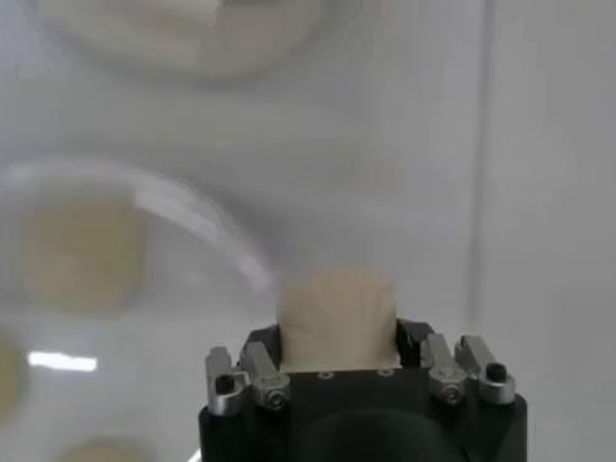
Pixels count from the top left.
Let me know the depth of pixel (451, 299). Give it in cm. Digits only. 42.0
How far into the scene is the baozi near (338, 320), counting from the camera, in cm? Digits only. 22.6
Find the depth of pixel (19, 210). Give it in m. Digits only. 0.293
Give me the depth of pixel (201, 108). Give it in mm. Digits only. 351
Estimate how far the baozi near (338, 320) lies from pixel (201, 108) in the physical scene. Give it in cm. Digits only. 22.3
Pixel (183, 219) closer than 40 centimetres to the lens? Yes
